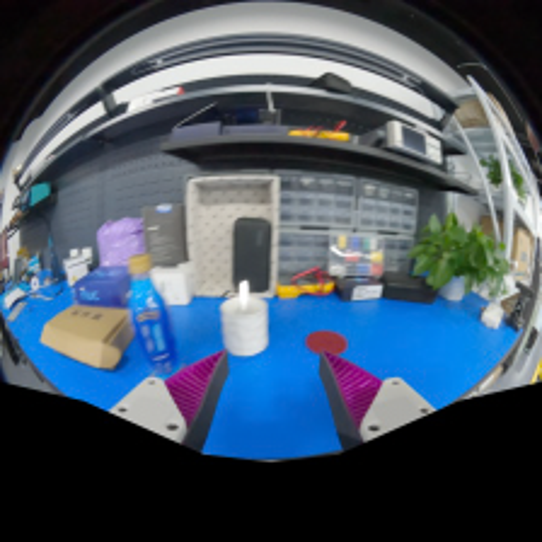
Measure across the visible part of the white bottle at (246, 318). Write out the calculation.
Real size ≈ 8.4 cm
Edges: (221, 318), (267, 318)
Size in pixels = 267 - 221 = 46 px
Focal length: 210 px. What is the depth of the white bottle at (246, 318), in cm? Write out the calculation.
Depth = focal length × real size / size in pixels = 210 × 8.4 / 46 = 38.3 cm
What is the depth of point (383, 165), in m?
0.604
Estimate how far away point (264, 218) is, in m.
0.631
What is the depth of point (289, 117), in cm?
66.1
